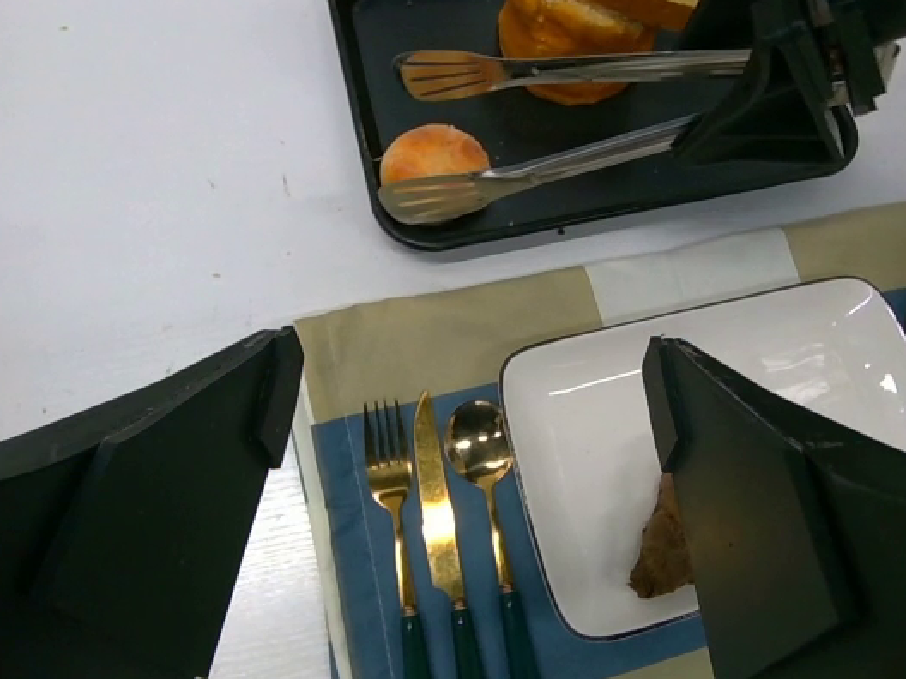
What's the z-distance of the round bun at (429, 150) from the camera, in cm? 41.1
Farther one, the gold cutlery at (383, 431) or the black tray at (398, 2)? black tray
